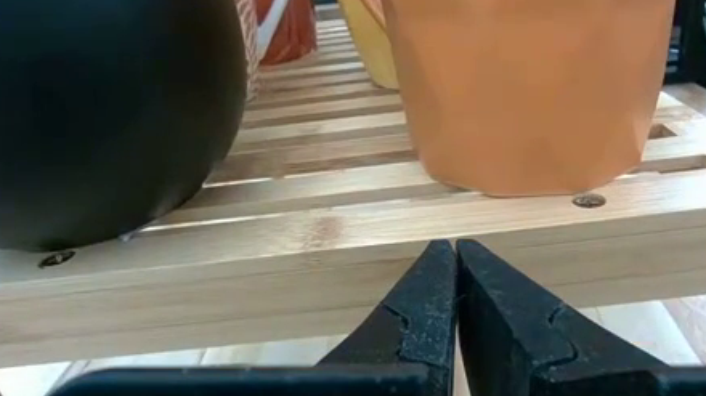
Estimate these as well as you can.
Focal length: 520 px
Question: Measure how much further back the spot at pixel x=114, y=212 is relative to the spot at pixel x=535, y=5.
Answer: 4.1 centimeters

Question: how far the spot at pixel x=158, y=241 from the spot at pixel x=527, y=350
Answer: 12.6 centimeters

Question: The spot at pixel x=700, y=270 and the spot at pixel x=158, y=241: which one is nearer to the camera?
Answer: the spot at pixel x=700, y=270

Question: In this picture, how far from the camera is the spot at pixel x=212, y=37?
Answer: 14.6 centimeters

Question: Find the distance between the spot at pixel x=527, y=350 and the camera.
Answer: 6.1 centimeters

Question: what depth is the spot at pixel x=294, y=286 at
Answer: 14.6 centimeters

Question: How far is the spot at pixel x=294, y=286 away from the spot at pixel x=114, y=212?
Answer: 5.4 centimeters

